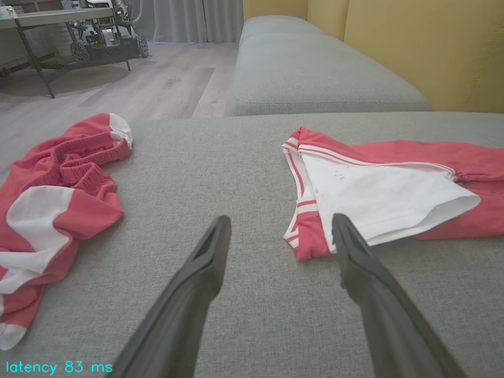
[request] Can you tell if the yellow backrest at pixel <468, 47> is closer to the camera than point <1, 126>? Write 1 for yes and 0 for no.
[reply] 1
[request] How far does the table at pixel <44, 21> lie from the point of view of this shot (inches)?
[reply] 60.5 in
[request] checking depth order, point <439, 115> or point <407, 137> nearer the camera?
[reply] point <407, 137>
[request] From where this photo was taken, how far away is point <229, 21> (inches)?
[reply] 124.6 in
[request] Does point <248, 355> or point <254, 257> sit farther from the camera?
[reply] point <254, 257>
